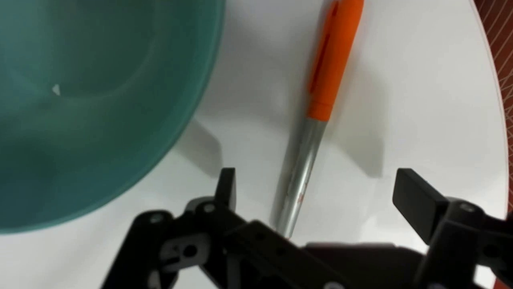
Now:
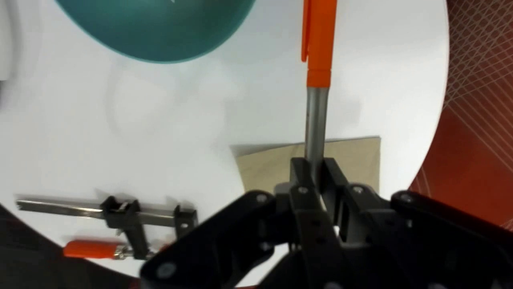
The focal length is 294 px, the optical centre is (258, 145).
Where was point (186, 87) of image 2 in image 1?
[77, 231]
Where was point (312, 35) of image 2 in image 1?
moved
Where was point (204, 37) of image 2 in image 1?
[88, 174]
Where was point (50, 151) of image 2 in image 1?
out of view
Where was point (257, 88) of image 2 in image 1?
hidden
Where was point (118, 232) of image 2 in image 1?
out of view
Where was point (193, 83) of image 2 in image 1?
[90, 224]
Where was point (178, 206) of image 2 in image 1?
out of view
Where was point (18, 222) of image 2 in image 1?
out of view
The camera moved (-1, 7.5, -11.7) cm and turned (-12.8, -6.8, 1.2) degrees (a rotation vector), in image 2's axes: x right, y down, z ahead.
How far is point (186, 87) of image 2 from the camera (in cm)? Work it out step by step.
Same point in image 1: (77, 231)
Lens distortion: small
Without the rotation = (77, 231) rotated by (12.8, 6.8, -1.2) degrees = (129, 163)
Parallax in y = 163 - 87 = 76 px
Pixels from centre = 163 - 145 = 18 px
Depth = (focal length × move down - pixels from centre × move ahead) / parallax = (294 × 7.5 - 18 × (-11.7)) / 76 = (2205 - (-210.6)) / 76 = 2415.6 / 76 = 31.8 cm
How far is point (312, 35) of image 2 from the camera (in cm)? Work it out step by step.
Same point in image 1: it moved, so can't triangulate
Depth by eye ≈ 14.8 cm
